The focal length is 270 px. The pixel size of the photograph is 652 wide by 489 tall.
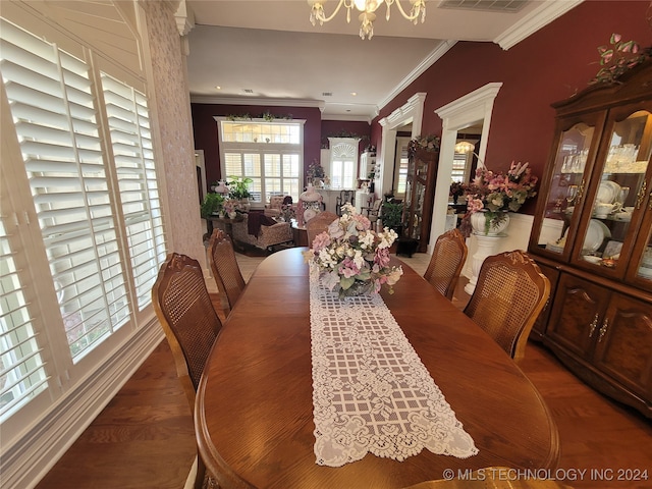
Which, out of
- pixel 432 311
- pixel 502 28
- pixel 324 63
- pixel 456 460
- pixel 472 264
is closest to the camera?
pixel 456 460

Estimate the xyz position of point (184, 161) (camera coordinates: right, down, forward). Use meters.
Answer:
(-1.51, -0.89, 2.84)

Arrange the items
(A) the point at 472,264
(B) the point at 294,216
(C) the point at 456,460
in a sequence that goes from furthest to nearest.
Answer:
1. (B) the point at 294,216
2. (A) the point at 472,264
3. (C) the point at 456,460

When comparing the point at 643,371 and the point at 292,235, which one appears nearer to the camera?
the point at 643,371

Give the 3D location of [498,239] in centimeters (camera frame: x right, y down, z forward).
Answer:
(189, -5, 290)

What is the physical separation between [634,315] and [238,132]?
8031mm

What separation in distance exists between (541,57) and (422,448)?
3271 millimetres

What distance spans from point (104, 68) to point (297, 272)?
171 cm

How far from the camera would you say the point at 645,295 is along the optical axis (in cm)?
143

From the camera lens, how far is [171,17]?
2.46m

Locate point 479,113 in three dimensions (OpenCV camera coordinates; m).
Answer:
(1.86, -1.59, 3.22)

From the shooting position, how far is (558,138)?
6.49 feet

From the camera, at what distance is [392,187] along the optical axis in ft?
21.8

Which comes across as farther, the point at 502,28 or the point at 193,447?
the point at 502,28

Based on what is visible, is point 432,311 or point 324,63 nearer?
point 432,311

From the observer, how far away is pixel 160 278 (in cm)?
96

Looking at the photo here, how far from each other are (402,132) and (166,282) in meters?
6.67

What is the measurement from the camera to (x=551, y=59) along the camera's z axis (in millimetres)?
2301

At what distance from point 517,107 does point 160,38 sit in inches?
133

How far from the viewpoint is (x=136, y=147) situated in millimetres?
1909

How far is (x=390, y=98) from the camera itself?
620cm

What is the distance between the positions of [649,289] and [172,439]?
2.66 meters

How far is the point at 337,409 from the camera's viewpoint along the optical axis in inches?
27.9
